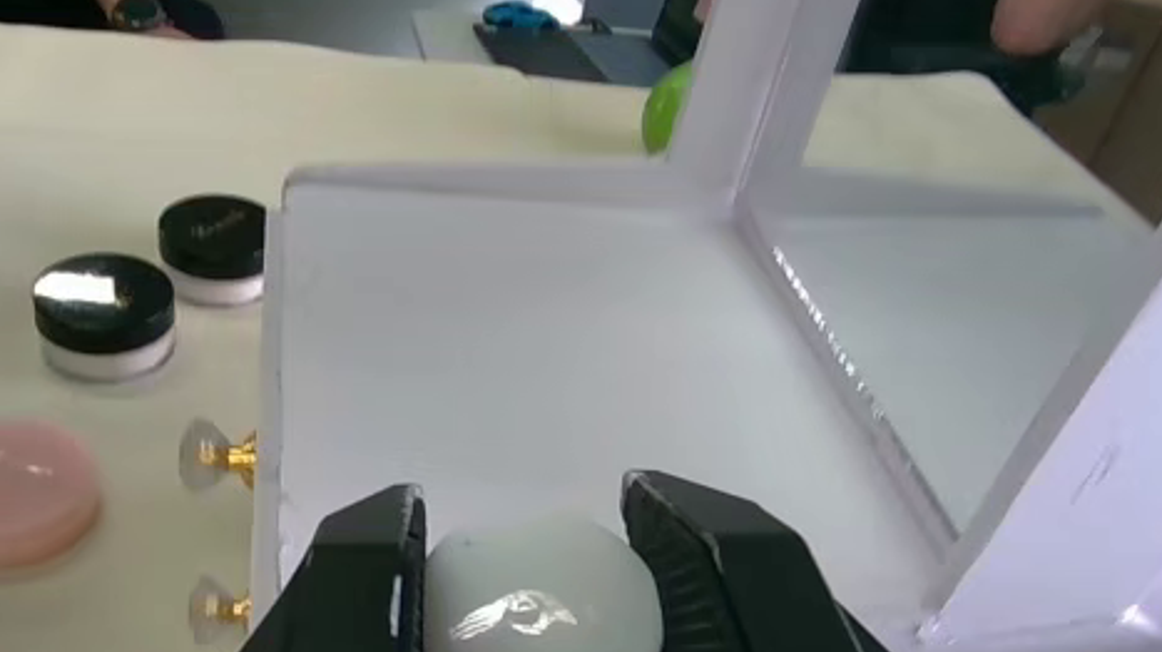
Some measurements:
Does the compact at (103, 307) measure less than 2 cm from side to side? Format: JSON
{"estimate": false}
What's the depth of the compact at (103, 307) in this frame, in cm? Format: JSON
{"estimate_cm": 36.8}
